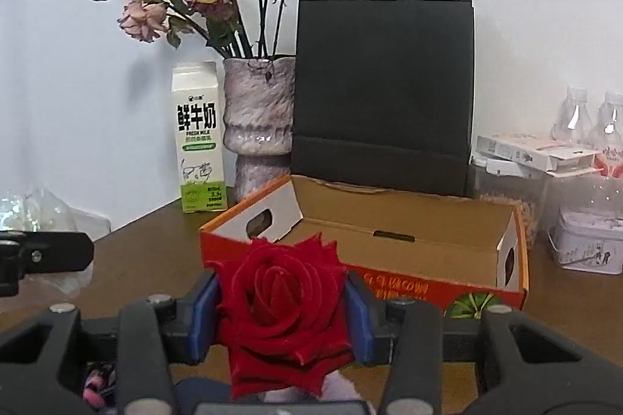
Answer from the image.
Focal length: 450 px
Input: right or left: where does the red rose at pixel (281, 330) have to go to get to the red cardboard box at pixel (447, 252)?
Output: Right.
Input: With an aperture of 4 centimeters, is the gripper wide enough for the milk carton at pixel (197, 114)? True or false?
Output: False.
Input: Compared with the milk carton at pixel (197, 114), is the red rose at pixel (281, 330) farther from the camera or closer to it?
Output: Closer.
